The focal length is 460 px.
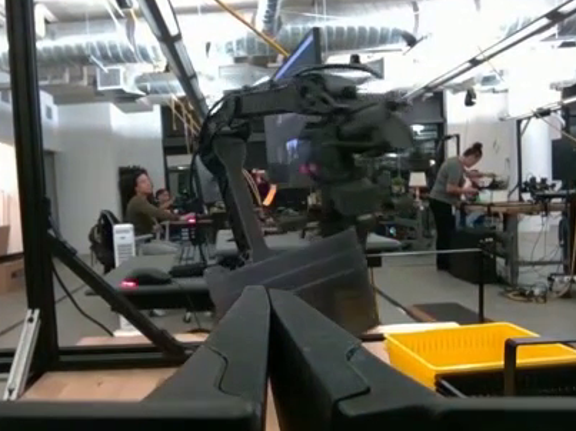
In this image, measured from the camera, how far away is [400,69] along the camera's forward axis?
5.038m

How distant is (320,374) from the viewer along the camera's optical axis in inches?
2.59

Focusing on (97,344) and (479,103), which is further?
(479,103)

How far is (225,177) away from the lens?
812 mm

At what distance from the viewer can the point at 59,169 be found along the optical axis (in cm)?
487.1

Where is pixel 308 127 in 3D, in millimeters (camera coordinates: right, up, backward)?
(25, 118, -636)

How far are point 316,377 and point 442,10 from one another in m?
5.041

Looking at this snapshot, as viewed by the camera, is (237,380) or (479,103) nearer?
(237,380)

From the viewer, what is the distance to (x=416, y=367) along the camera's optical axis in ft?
1.514

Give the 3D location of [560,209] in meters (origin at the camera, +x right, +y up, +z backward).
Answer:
(2.247, 0.050, -4.160)

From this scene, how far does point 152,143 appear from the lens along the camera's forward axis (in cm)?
488.9

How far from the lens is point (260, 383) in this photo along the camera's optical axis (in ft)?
0.208

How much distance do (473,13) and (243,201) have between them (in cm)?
457.2

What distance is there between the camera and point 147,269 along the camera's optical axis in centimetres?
113.5

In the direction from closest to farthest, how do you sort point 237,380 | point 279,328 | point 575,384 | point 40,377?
point 237,380, point 279,328, point 575,384, point 40,377

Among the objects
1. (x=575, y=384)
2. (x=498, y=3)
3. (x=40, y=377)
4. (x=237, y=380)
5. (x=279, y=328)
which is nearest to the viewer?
(x=237, y=380)

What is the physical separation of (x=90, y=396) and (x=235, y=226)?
13.94 inches

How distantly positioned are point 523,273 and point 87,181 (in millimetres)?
4315

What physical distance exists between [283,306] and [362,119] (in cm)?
51.7

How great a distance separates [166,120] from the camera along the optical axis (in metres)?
4.989

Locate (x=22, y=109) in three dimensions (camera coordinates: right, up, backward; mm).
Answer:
(-436, 176, -713)

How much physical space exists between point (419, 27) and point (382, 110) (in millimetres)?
4390
